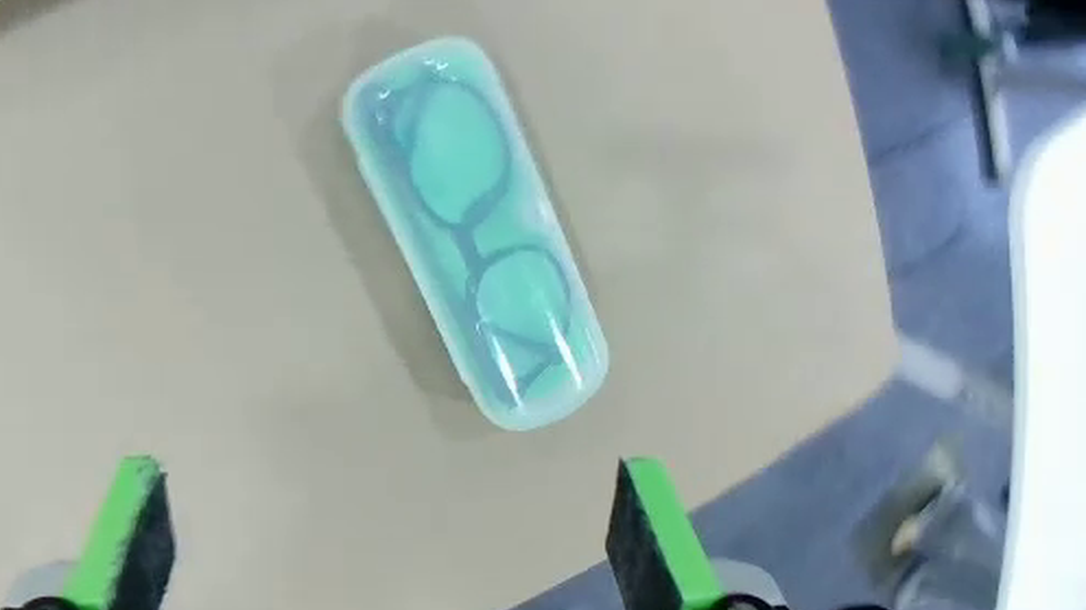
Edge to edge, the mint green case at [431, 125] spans 0.061m.
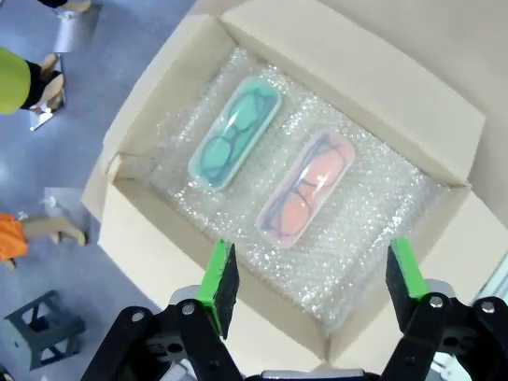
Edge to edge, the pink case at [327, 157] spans 0.060m.
